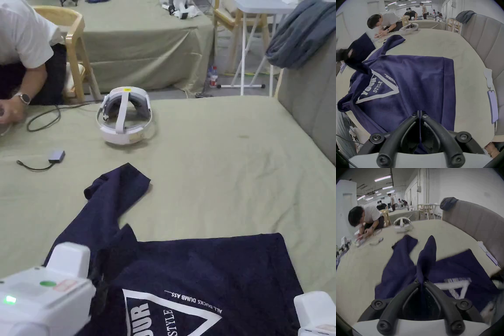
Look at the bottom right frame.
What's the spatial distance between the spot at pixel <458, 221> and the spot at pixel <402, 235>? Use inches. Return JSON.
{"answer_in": 27.3}

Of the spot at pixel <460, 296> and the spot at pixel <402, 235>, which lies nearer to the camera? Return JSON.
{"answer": "spot at pixel <460, 296>"}

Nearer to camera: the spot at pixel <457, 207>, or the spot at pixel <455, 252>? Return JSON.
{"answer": "spot at pixel <455, 252>"}

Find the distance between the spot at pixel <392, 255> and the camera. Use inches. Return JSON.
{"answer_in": 13.9}

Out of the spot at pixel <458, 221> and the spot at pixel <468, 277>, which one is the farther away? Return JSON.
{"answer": "spot at pixel <458, 221>"}

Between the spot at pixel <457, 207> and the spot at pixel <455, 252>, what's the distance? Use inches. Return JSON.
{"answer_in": 25.2}

